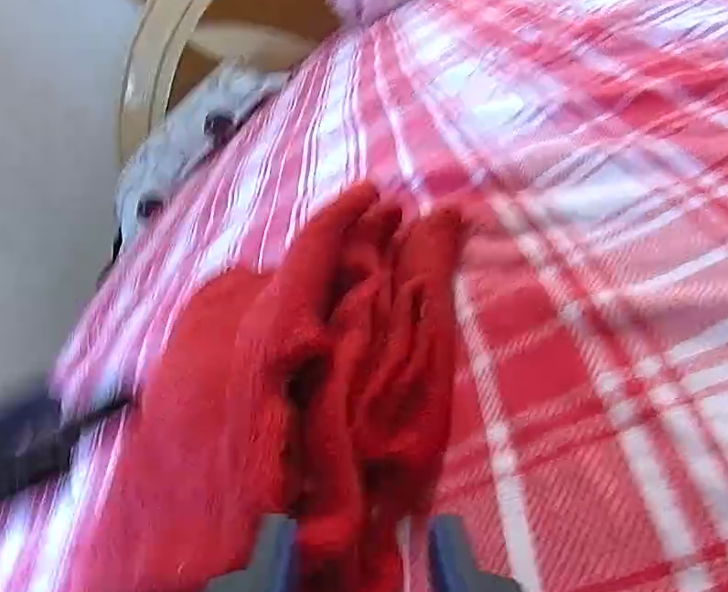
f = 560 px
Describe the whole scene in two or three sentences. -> A crumpled piece of red fabric lies on a surface covered with checked cloth, with the tips of a gripper at the bottom edge. In the upper left there is a curved, light-coloured frame with a brown panel, next to some grey fabric with dark spots. The image is slightly blurred, and a plain pale area fills the left side.
How far does the point at (x=352, y=380) lie from the point of view of this shot? [mm] -> 179 millimetres.
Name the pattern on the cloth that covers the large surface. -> Red, pink and white plaid
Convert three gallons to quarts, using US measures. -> Three US gallons equal 12 quarts.
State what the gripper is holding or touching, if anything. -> Possibly the red fabric; contact isn't clear
